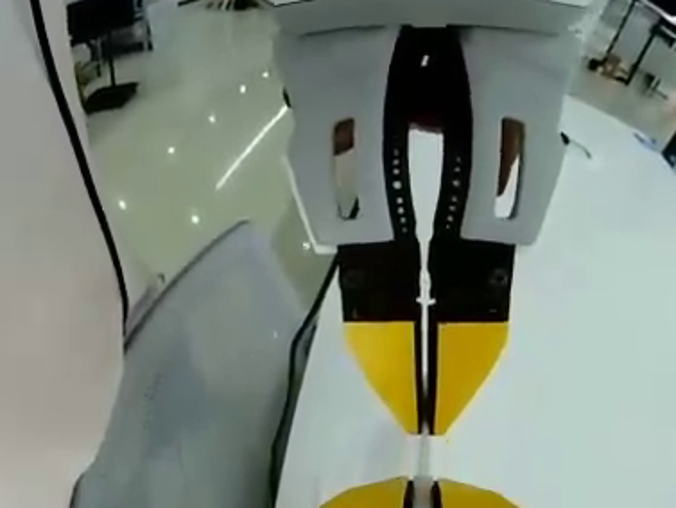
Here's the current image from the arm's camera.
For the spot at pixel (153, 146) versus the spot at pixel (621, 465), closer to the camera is the spot at pixel (621, 465).
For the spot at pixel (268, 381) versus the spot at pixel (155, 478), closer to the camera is the spot at pixel (155, 478).
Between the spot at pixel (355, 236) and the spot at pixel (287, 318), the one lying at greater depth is the spot at pixel (287, 318).
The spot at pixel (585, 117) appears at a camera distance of 121 cm.
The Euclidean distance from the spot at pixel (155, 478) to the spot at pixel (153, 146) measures 282 cm.
